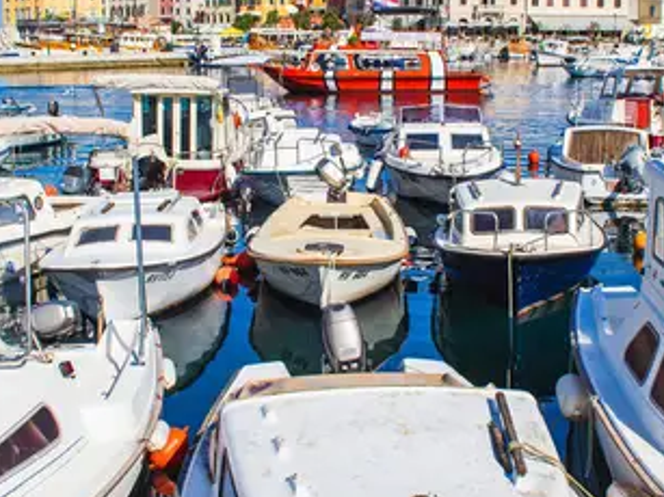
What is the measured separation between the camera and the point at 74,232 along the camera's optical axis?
53.2 ft

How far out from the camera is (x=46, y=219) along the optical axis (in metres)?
18.2

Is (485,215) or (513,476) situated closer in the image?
(513,476)

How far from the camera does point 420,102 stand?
192ft

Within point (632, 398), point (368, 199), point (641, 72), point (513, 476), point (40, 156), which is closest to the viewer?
point (513, 476)

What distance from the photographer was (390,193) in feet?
88.9

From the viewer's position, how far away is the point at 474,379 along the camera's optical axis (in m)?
13.9

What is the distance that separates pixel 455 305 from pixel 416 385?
8.74 metres

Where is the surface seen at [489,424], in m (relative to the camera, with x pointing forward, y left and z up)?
(7.22, -1.14, -1.27)

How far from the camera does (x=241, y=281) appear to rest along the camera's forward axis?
18.2 m

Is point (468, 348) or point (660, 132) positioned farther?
point (660, 132)

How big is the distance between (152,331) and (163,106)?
14.2m

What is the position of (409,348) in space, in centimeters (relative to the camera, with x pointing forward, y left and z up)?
(1509, -118, -151)

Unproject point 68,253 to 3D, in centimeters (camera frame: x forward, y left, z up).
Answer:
(1561, 410, -7)

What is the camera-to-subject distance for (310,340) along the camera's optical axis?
50.9 feet

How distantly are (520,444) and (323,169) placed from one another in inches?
478

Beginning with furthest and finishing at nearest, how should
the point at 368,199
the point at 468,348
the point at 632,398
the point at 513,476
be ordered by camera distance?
the point at 368,199
the point at 468,348
the point at 632,398
the point at 513,476

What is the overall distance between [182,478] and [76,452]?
1097mm

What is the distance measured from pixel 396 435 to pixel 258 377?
2.97 meters

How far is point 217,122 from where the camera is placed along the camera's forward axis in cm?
2570

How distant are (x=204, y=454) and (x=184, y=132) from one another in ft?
58.1

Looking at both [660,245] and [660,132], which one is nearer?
[660,245]

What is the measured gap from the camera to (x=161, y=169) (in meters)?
23.7
